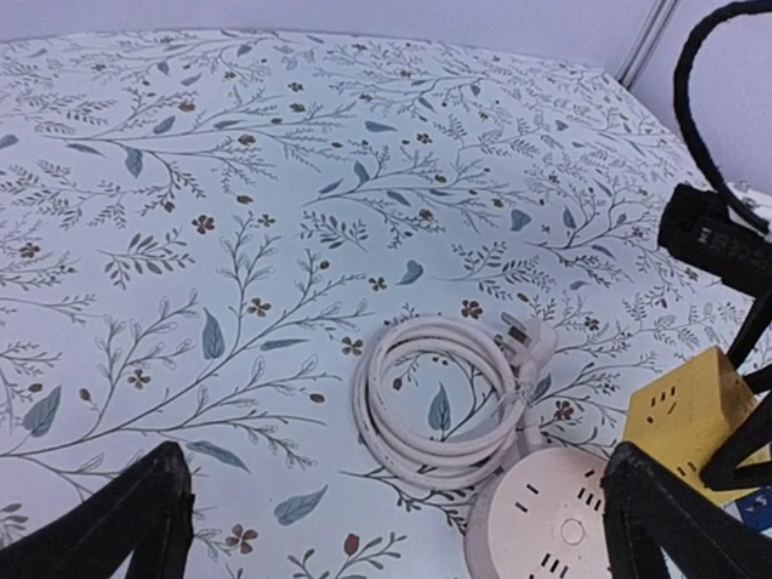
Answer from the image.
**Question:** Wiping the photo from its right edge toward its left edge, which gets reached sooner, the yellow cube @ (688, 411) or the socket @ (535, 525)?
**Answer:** the yellow cube

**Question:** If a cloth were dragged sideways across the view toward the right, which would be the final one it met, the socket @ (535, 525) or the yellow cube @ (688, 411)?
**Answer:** the yellow cube

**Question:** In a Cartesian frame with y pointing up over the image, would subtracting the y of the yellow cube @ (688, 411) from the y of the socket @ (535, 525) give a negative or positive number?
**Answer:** negative

